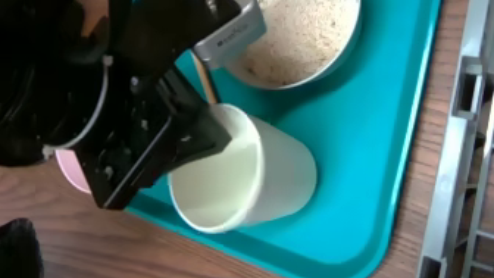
Question: What's the sideways correction so the jaws line up with the white bowl @ x=293, y=8, in m?
Answer: 0.019m right

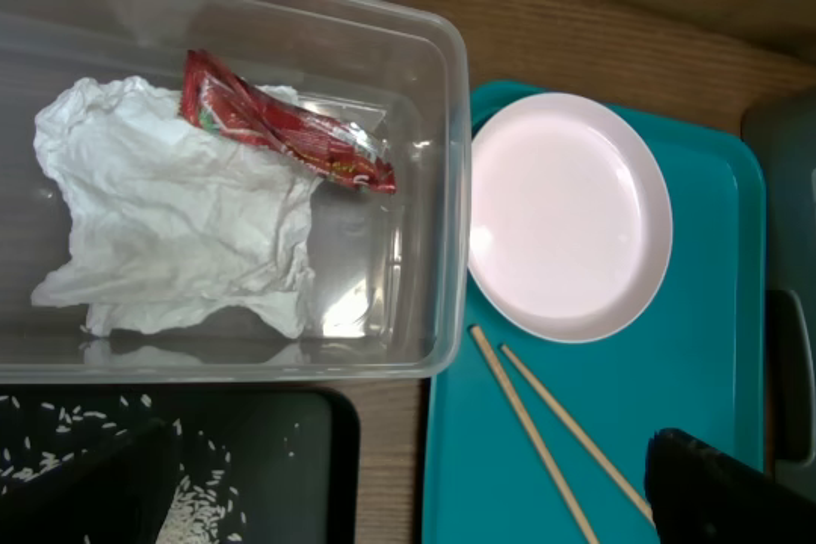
Question: What's the sideways correction so the jaws line up with the wrapper @ x=284, y=129, in m?
Answer: 0.077m left

